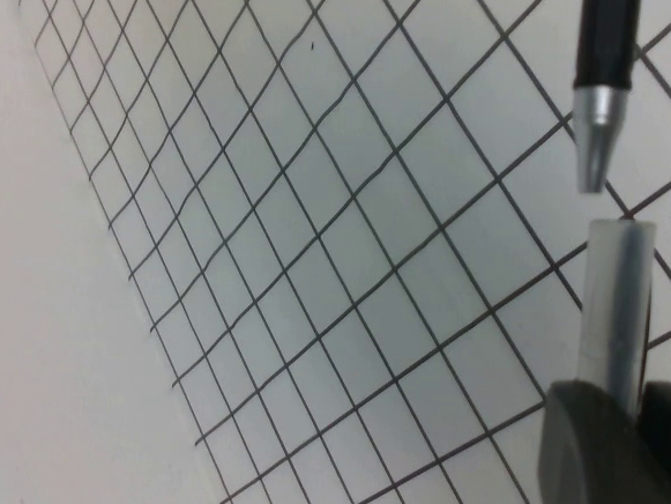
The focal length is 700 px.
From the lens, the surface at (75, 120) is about 71.1 cm away.
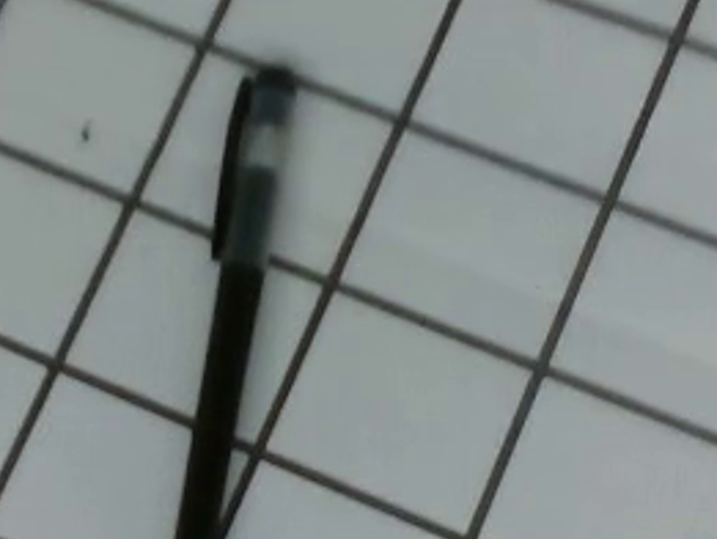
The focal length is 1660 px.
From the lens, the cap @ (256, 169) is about 39.9 cm away.
